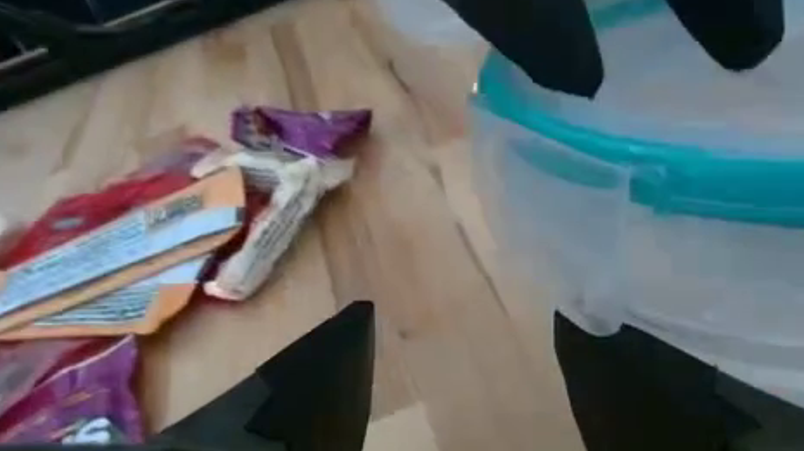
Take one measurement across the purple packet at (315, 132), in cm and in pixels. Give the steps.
True span: about 7.1 cm
Edges: (232, 131), (365, 134)
Span in the image = sqrt((365 - 232)^2 + (134 - 131)^2) = 133 px
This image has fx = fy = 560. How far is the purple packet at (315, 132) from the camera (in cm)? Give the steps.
Depth = focal length * true span / span in the image = 560 * 7.1 / 133 = 29.9 cm
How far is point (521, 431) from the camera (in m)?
0.161
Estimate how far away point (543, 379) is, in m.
0.171
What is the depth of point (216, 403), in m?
0.065
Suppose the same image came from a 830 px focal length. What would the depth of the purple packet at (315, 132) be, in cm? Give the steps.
Depth = focal length * true span / span in the image = 830 * 7.1 / 133 = 44.3 cm
